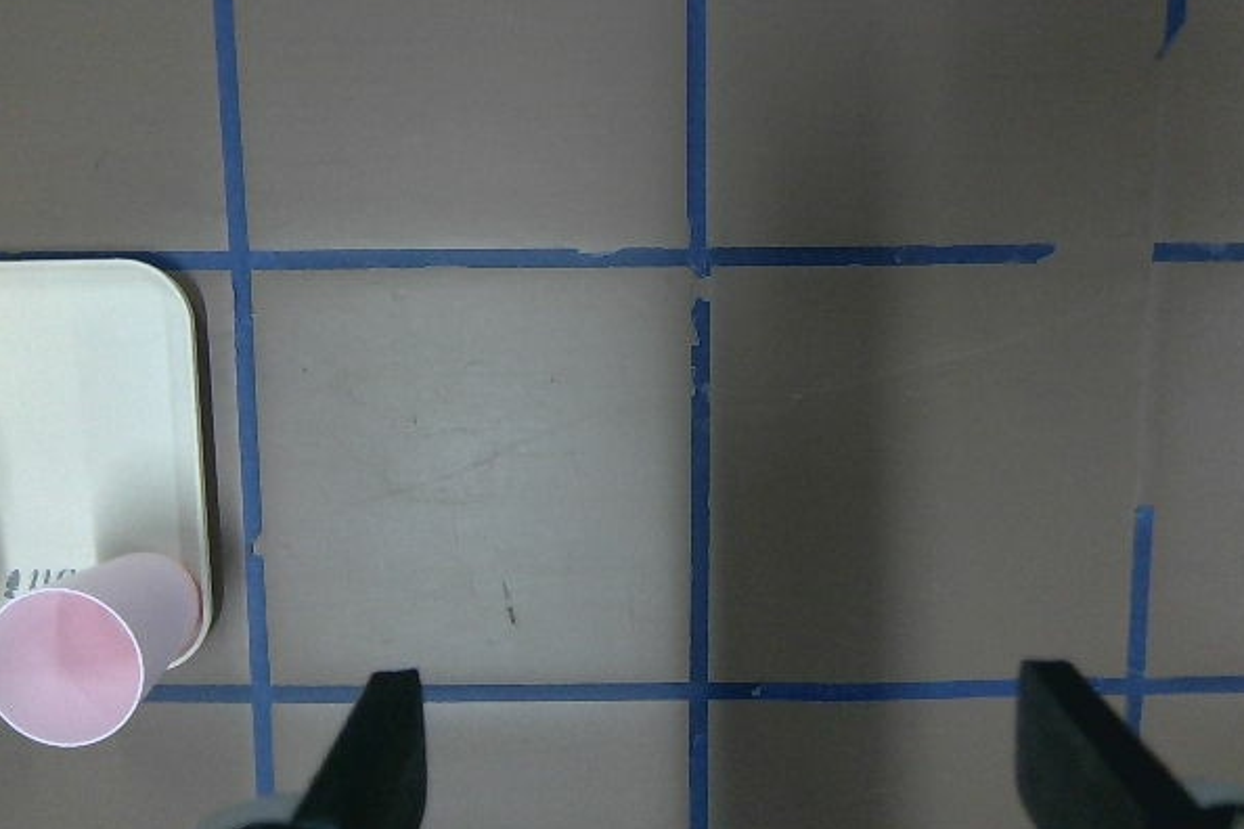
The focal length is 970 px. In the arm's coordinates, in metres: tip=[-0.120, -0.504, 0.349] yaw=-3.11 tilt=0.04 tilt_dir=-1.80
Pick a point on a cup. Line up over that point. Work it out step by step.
Cup: at (74, 654)
Where the gripper would land: (662, 396)
Error right in the picture ~ -0.294 m
Error up in the picture ~ -0.115 m
Picture right, in the arm's axes = (cos(yaw), sin(yaw)) = (cos(-3.11), sin(-3.11)) = (-1.000, -0.032)
Picture up, in the arm's axes = (-sin(yaw), cos(yaw)) = (0.032, -1.000)
Move = error right * picture right + error up * picture up = -0.294 * (-1.000, -0.032) + (-0.115) * (0.032, -1.000) = (0.290, 0.124) m
Goal = tip + move = (-0.120, -0.504) + (0.290, 0.124) = (0.170, -0.380) m
Length of the move = sqrt(0.290**2 + 0.124**2) = 0.315 m
Lined up to begin with (within 0.02 m)? 0.315 >= 0.02, so no
